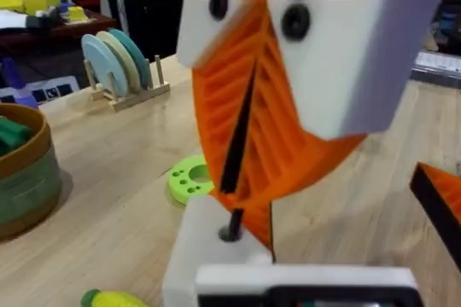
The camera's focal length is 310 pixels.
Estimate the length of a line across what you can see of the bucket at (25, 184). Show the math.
True size: about 13.8 cm
Edge pixels: (31, 108), (31, 228)
Apparent size = 228 - 108 = 120 px
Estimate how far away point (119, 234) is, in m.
0.347
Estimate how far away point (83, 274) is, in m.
0.305
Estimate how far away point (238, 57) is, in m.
0.138
